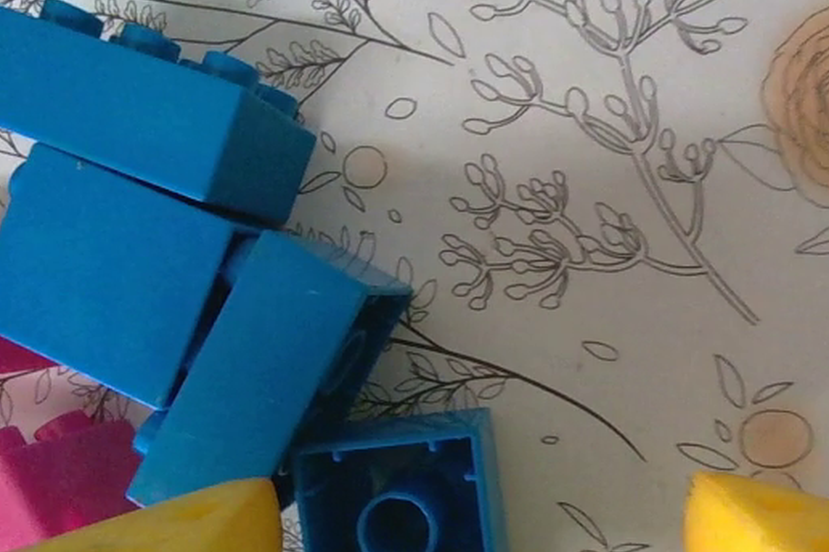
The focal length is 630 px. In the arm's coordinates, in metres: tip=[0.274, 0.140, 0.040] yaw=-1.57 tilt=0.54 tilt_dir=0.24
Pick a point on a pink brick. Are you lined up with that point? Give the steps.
Pink brick: at (23, 493)
Where the gripper would land: (489, 494)
Error right in the image ≈ -0.075 m
Error up in the image ≈ 0.001 m
Image right, in the arm's axes = (cos(yaw), sin(yaw)) = (cos(-1.57), sin(-1.57)) = (0.001, -1.000)
Image up, in the arm's axes = (-sin(yaw), cos(yaw)) = (1.000, 0.001)
Move = error right × image right + error up × image up = -0.075 × (0.001, -1.000) + 0.001 × (1.000, 0.001) = (0.001, 0.075) m
Target = tip + move = (0.274, 0.140) + (0.001, 0.075) = (0.275, 0.215) m
Distance to move = √(0.001² + 0.075²) = 0.075 m
Lined up (within 0.02 m)? 0.075 ≥ 0.02, so no
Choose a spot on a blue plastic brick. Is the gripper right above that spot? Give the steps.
Blue plastic brick: at (208, 133)
Where the gripper would land: (489, 494)
Error right in the image ≈ -0.041 m
Error up in the image ≈ 0.057 m
Image right, in the arm's axes = (cos(yaw), sin(yaw)) = (cos(-1.57), sin(-1.57)) = (0.001, -1.000)
Image up, in the arm's axes = (-sin(yaw), cos(yaw)) = (1.000, 0.001)
Move = error right × image right + error up × image up = -0.041 × (0.001, -1.000) + 0.057 × (1.000, 0.001) = (0.057, 0.041) m
Target = tip + move = (0.274, 0.140) + (0.057, 0.041) = (0.331, 0.181) m
Distance to move = √(0.057² + 0.041²) = 0.070 m
Lined up (within 0.02 m)? 0.070 ≥ 0.02, so no
